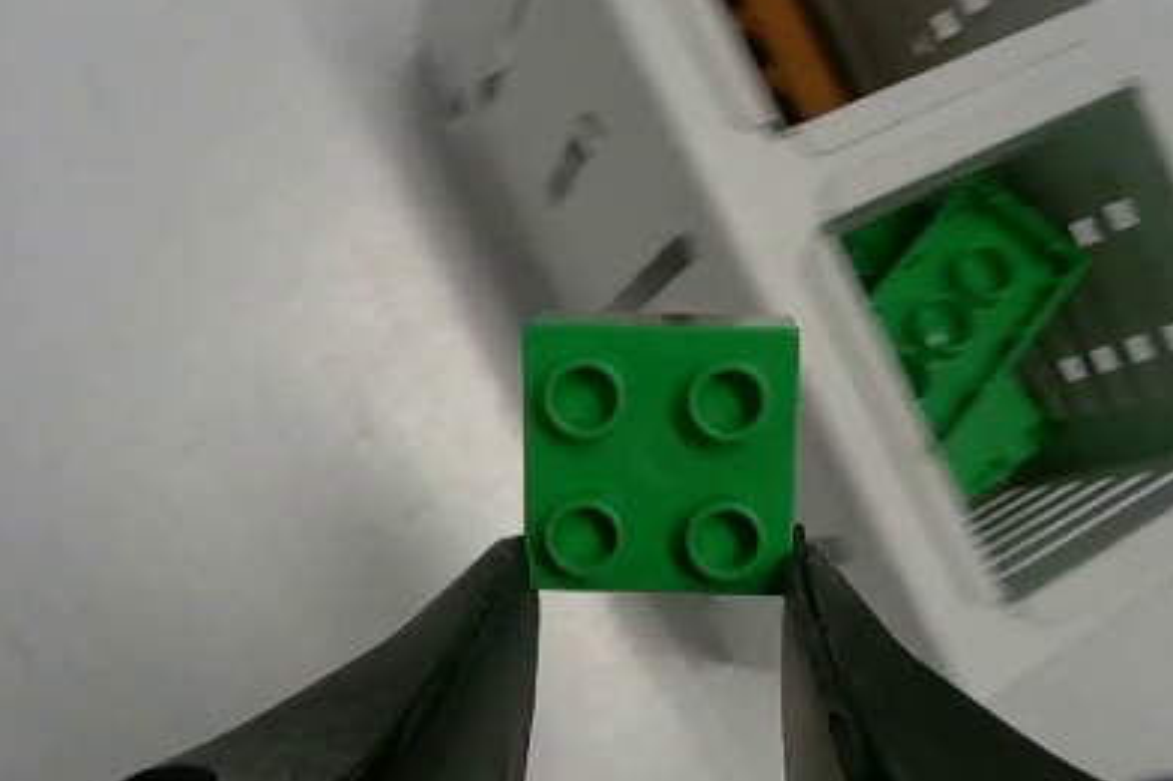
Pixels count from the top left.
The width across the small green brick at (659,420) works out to 3.1 centimetres.
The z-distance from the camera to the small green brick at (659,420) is 13.4 centimetres.
